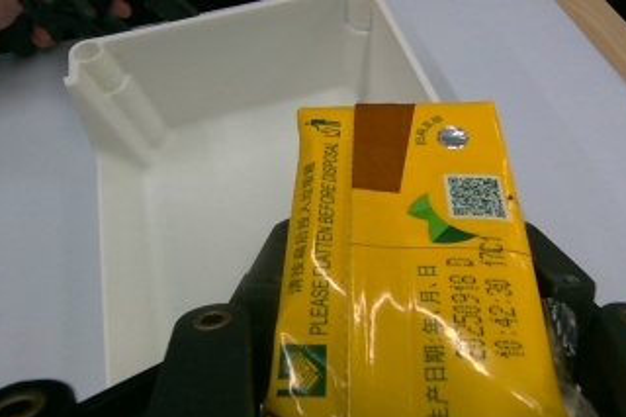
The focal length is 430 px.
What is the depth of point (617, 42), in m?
0.39
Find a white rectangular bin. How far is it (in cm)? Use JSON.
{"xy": [192, 89], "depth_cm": 29.2}
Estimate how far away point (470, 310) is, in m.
0.07
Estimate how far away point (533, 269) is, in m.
0.08
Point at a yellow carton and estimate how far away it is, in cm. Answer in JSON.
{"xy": [413, 361], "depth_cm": 6.7}
